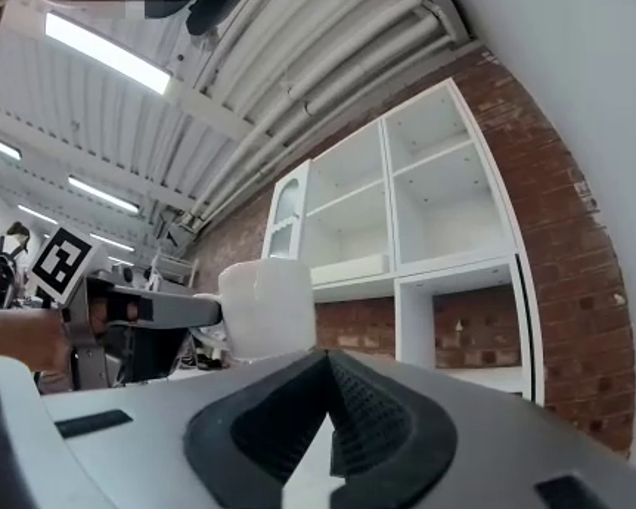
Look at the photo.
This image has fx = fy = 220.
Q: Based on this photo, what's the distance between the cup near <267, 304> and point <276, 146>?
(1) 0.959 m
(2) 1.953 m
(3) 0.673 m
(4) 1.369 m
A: 2
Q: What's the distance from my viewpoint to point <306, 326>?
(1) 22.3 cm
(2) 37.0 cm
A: 1
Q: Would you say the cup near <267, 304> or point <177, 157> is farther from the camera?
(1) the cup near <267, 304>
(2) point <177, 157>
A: 2
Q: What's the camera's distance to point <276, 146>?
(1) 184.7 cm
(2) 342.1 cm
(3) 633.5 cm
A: 1
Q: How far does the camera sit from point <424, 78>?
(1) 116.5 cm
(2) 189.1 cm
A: 1
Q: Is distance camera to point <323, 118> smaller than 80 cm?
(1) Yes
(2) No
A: 2
